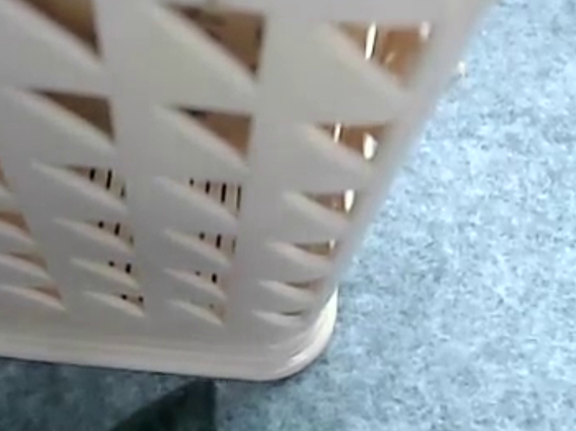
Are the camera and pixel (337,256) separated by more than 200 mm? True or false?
False

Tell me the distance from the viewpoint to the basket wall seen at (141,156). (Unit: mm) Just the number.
97

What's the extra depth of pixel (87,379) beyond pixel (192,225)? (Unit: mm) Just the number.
55

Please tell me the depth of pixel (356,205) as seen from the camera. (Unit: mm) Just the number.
107

